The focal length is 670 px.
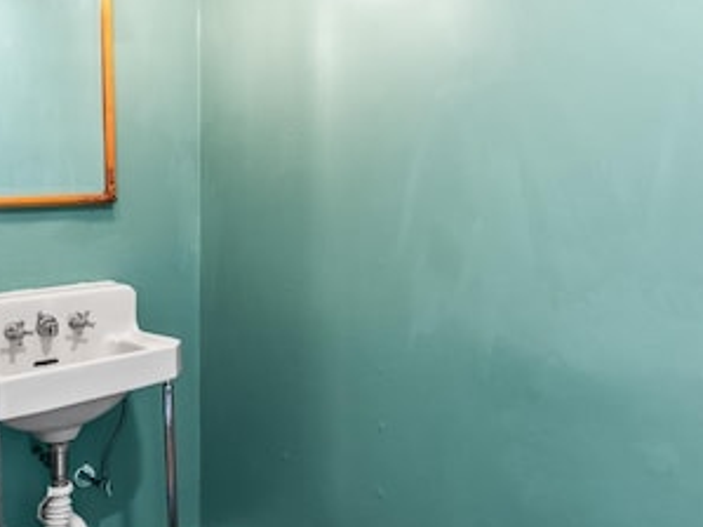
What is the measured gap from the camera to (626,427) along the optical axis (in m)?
1.34

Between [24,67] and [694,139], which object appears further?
[24,67]

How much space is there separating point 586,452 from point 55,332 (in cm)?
134

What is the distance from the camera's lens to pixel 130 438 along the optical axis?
6.86 ft

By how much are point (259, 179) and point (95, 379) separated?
0.71 metres

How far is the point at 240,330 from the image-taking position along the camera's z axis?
2076mm

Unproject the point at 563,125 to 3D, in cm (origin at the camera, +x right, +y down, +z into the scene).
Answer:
(44, -29, 134)

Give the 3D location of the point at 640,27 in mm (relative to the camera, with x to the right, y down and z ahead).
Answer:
(551, -452, 1223)

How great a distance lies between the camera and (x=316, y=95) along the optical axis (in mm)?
1780

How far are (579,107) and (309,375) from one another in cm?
102

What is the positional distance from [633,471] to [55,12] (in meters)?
1.80

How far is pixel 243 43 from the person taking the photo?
1952 mm

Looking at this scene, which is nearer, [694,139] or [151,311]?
[694,139]

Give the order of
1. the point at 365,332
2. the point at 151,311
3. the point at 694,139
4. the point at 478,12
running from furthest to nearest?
the point at 151,311 → the point at 365,332 → the point at 478,12 → the point at 694,139

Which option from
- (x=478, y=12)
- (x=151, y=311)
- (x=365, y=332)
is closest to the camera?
(x=478, y=12)

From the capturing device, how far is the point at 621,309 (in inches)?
51.6

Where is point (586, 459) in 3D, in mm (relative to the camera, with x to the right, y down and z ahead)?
(475, 389, 1393)

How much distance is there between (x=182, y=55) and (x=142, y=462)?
126 centimetres

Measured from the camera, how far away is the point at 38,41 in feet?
5.80

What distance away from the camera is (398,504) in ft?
5.66

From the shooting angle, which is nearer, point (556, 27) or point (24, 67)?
point (556, 27)

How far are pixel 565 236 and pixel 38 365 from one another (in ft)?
4.53

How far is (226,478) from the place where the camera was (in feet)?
7.10
